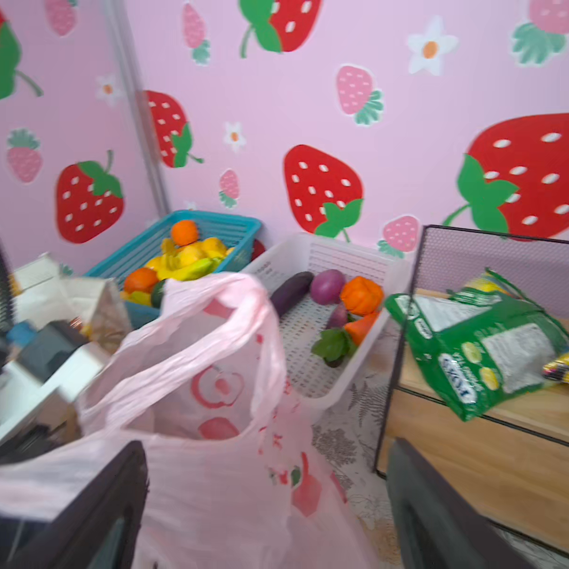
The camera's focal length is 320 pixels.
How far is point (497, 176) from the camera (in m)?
0.459
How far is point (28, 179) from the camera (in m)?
0.658
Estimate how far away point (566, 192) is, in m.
0.422
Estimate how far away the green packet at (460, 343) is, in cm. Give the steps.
True size ~ 12.8 cm
Edge pixels: (419, 367), (535, 303)
Apparent size = sqrt((535 - 419)**2 + (367 - 303)**2) = 132 px
Distance = focal length * true size / apparent size = 320 * 12.8 / 132 = 31.0 cm
